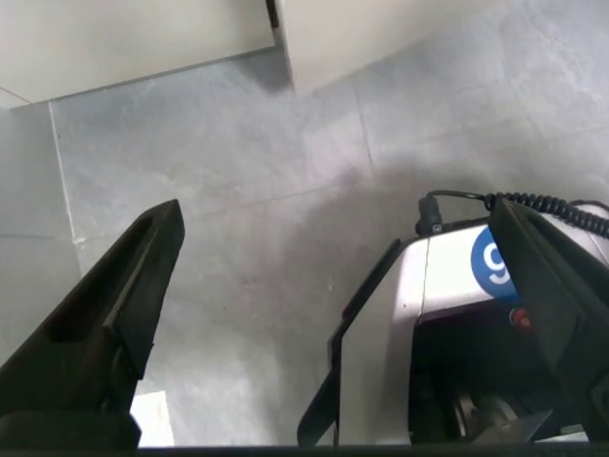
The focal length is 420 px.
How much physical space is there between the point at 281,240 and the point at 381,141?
0.787ft

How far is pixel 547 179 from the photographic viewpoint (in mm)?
705

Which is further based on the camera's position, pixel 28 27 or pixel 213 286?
pixel 213 286

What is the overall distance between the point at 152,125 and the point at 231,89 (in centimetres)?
14.9

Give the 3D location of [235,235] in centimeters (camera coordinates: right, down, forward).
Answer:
(-11.9, 1.2, 71.7)

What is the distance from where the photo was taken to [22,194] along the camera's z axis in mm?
617

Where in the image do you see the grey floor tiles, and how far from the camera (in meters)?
(283, 151), 0.721 meters

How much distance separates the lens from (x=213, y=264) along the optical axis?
71.8 centimetres

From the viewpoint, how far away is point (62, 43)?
0.527m

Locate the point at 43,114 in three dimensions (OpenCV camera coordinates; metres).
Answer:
(-0.437, -0.190, 0.701)

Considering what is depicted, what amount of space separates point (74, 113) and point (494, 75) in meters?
0.714

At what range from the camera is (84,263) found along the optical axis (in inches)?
28.21

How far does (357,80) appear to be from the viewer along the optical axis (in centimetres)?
70.6

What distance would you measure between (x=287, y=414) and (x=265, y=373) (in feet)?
0.261

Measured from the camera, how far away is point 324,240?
0.712 m

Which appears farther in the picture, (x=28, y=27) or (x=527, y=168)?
(x=527, y=168)

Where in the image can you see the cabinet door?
[322,46]

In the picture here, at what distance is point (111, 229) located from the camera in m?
0.725

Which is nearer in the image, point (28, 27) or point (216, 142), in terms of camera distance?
point (28, 27)
